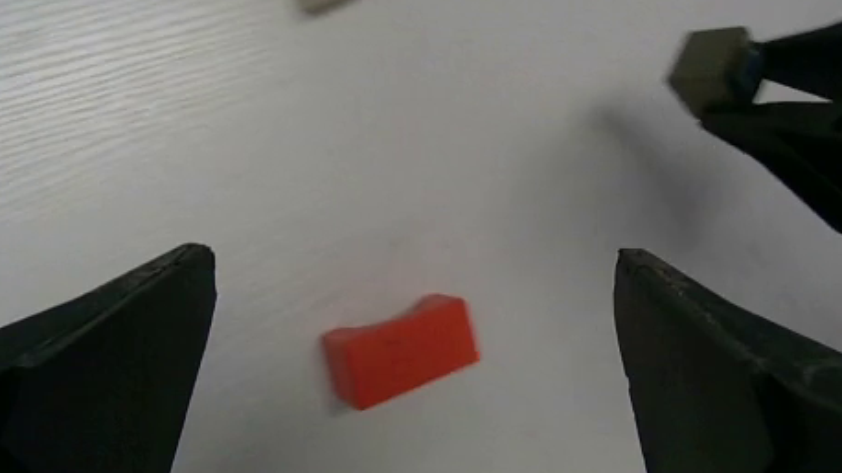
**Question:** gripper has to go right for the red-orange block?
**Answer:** No.

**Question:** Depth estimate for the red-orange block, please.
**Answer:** Relative to the camera, the red-orange block sits at a depth of 29.7 centimetres.

